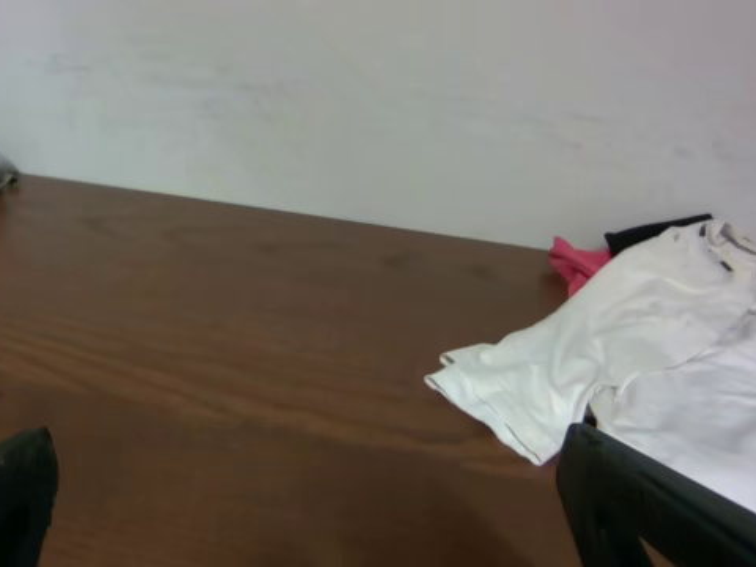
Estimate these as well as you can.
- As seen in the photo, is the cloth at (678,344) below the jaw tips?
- No.
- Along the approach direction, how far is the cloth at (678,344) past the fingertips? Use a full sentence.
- The approach depth from the fingertips to the cloth at (678,344) is about 0.272 m.
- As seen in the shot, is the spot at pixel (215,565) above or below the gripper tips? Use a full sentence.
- The spot at pixel (215,565) appears below the gripper tips in the shot.
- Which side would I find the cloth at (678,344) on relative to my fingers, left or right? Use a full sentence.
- Relative to the end effector, the cloth at (678,344) falls on the right.
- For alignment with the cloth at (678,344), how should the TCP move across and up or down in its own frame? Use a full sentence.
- To center the cloth at (678,344) on the tool axis, the gripper moves 0.292 m right and 0.139 m down.
